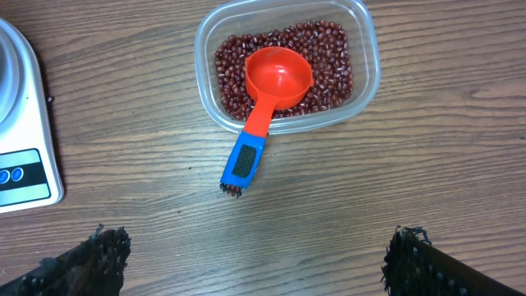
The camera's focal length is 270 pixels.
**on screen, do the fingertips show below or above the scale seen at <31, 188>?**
below

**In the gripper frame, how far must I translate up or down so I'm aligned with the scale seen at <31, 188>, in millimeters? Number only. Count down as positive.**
88

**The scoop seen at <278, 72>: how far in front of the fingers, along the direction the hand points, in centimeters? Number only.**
21

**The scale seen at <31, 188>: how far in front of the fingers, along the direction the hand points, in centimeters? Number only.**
17

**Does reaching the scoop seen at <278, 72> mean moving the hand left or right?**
right

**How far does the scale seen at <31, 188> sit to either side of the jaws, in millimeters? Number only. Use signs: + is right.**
-248

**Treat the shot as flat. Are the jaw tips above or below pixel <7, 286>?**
above

